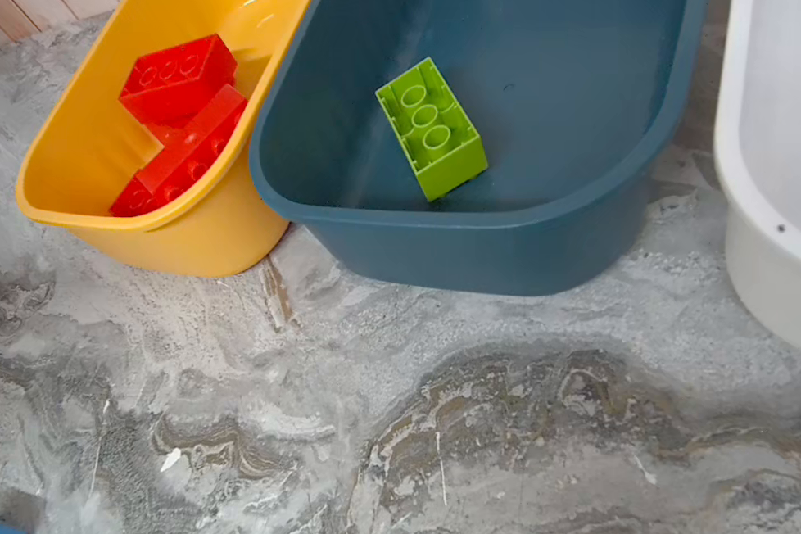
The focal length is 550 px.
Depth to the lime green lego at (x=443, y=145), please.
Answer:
The lime green lego at (x=443, y=145) appears at a camera distance of 25.1 cm.
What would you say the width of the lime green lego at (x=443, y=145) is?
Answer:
The estimated width of the lime green lego at (x=443, y=145) is 3.2 cm.
